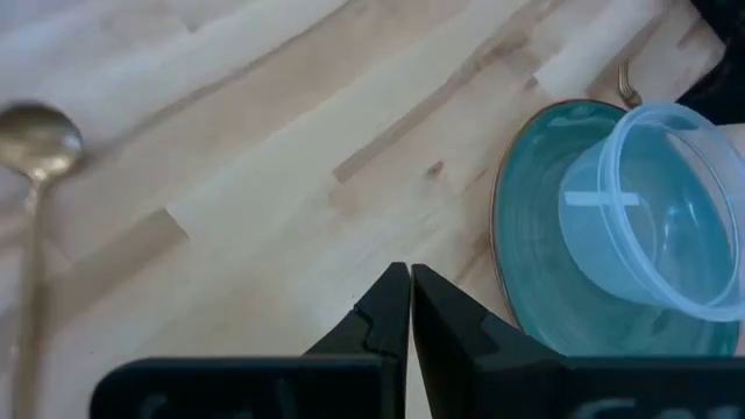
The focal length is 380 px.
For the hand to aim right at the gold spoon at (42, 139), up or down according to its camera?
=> Go up to aim at the gold spoon at (42, 139).
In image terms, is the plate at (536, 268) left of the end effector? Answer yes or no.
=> No.
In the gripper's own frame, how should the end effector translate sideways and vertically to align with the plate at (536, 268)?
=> The alignment correction needed for the plate at (536, 268) in the gripper's frame is 11.3 centimeters right and 8.3 centimeters down.
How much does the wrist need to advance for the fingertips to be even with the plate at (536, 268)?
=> Approximately 16.2 centimeters.
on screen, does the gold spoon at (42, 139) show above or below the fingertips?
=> In the frame, the gold spoon at (42, 139) is above the fingertips.
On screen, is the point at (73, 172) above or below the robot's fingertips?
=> The point at (73, 172) appears above the robot's fingertips in the picture.
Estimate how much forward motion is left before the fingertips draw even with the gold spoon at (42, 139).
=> Approx. 10.2 centimeters.
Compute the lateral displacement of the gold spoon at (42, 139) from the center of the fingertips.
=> From here, 18.7 centimeters left.
